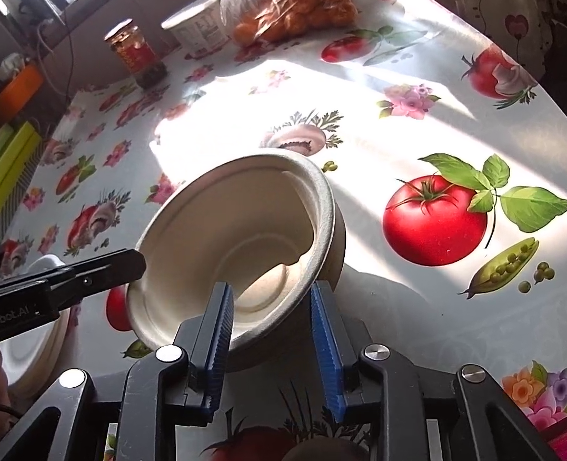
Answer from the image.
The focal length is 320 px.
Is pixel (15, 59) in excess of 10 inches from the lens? yes
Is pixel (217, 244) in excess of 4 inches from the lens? yes
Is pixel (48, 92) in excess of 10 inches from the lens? yes
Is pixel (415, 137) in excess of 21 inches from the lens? no
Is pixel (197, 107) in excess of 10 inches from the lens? yes
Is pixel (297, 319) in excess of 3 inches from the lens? yes
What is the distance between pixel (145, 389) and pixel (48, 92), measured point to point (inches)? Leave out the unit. 39.5
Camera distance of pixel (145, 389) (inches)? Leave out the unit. 2.5
